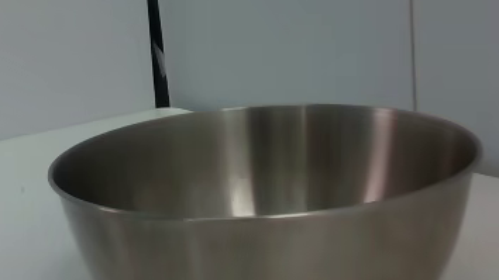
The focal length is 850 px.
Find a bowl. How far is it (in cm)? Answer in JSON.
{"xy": [268, 224], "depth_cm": 34.9}
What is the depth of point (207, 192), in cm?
55.6
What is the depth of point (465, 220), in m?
0.587
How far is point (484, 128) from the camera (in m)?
0.662
